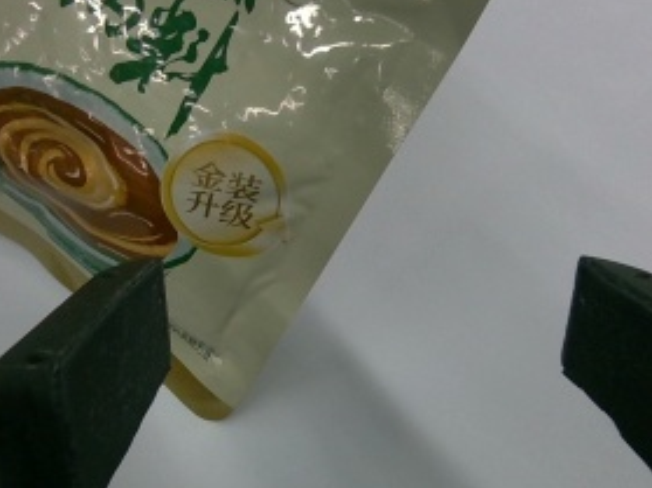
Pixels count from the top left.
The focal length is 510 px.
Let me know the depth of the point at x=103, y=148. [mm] approx. 122 millimeters
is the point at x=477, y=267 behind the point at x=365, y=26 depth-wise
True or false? true
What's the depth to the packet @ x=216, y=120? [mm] approx. 114 millimeters
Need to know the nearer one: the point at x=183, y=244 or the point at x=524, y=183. the point at x=183, y=244
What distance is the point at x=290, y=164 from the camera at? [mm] approx. 114 millimeters
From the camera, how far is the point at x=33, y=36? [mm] approx. 121 millimeters
